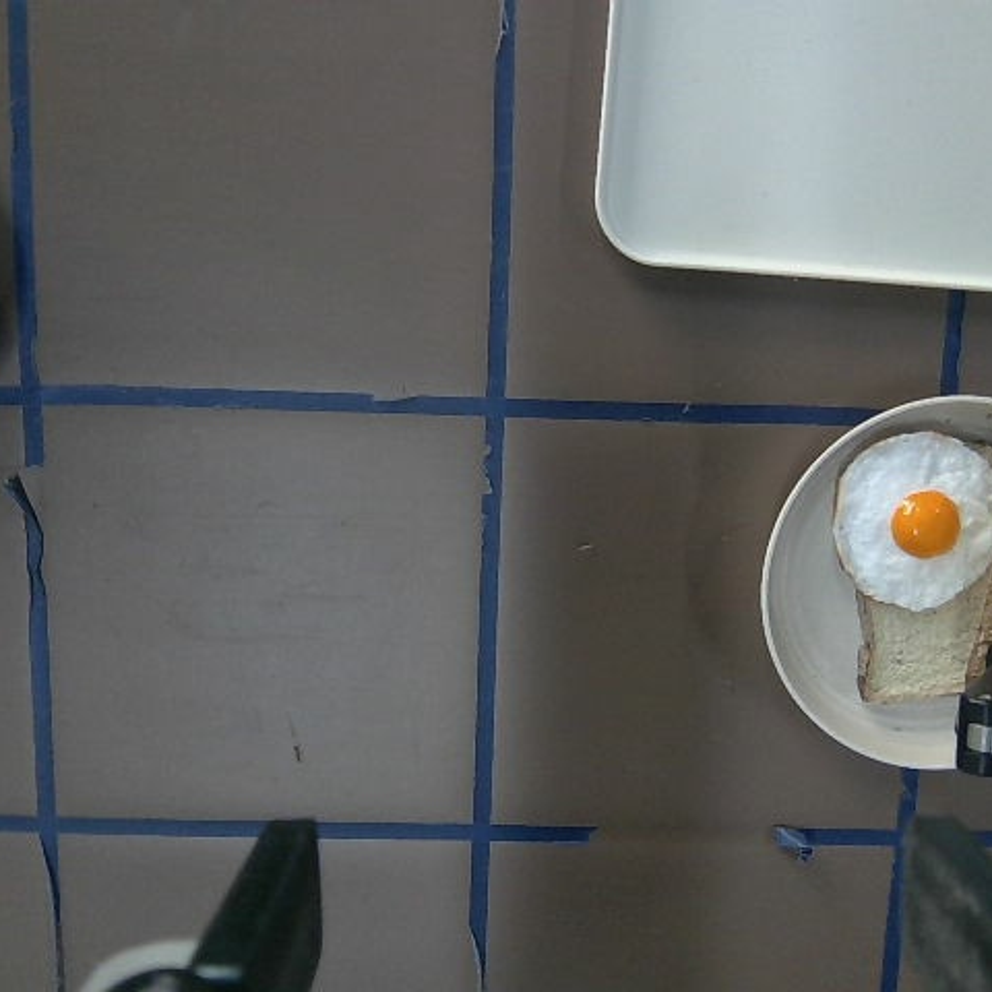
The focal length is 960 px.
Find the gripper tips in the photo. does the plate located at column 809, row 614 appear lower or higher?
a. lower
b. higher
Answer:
b.
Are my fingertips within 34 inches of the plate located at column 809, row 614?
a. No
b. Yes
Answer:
b.
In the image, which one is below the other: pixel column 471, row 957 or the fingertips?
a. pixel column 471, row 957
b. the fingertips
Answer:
a.
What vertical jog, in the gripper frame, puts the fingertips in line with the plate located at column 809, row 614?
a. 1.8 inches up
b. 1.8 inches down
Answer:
b.
